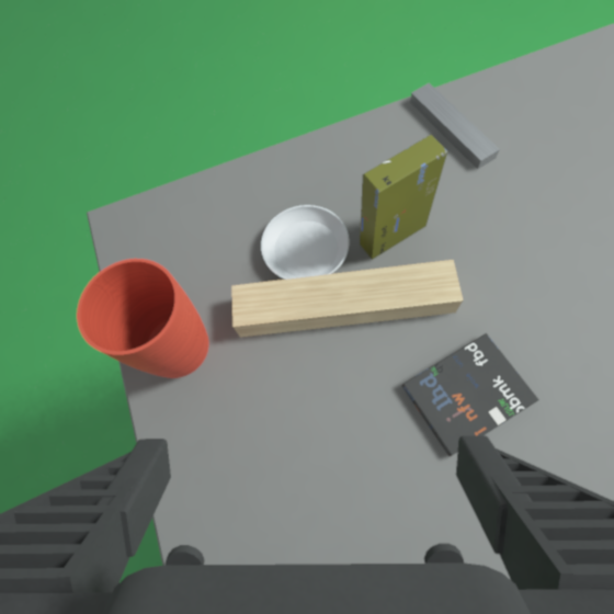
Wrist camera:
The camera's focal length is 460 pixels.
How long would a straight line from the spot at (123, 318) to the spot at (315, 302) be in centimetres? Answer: 14
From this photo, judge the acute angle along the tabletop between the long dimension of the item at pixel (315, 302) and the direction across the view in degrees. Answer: 5
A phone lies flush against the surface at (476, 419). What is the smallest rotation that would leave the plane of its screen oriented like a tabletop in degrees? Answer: 0
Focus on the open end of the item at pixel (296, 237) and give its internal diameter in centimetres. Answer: 7
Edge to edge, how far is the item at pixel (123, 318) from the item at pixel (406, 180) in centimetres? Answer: 13
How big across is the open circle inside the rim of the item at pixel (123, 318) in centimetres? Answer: 6
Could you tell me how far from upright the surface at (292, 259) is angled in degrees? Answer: 90
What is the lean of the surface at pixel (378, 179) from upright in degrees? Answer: 89
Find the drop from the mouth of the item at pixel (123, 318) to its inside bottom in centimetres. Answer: 8
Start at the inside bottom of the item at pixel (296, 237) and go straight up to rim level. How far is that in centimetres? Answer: 1
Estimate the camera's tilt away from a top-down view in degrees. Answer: 22
